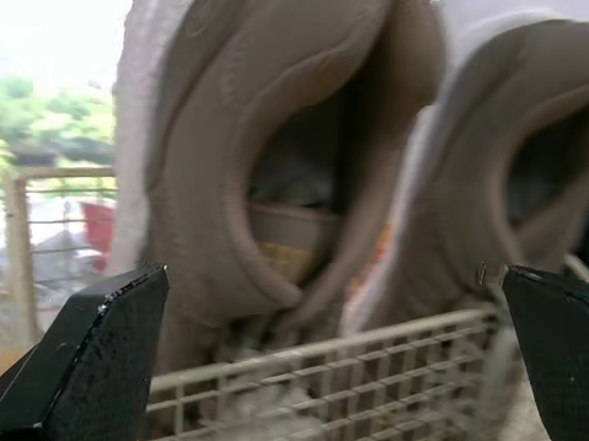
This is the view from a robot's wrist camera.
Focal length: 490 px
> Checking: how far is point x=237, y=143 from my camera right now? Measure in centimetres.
10.6 centimetres
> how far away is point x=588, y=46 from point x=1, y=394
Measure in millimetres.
177 millimetres
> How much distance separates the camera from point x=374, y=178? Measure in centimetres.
13.1 centimetres
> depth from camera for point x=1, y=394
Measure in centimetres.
6.0 centimetres
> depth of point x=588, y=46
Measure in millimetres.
155 millimetres
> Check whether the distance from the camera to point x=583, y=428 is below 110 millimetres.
Yes
